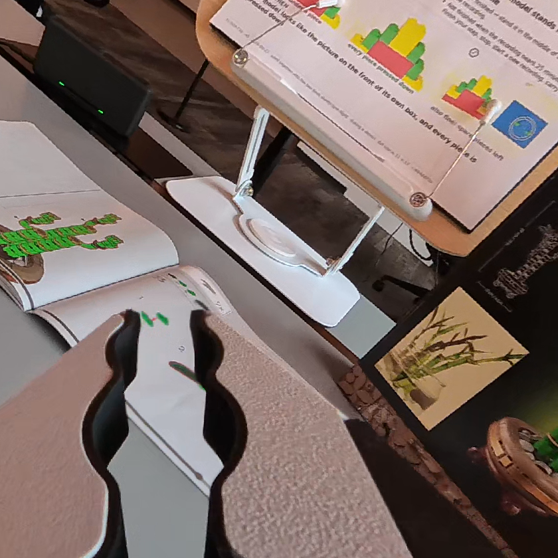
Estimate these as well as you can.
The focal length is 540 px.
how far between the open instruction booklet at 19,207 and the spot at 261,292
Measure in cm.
22.8 centimetres
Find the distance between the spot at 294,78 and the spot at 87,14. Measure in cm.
445.7 centimetres
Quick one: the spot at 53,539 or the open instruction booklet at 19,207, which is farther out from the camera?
the open instruction booklet at 19,207
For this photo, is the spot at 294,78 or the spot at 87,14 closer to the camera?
the spot at 294,78
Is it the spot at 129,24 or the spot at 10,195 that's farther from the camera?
the spot at 129,24
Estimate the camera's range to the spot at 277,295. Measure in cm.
53.2 centimetres
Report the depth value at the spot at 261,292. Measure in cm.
50.5 centimetres
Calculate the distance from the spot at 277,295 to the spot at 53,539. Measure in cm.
46.8 centimetres
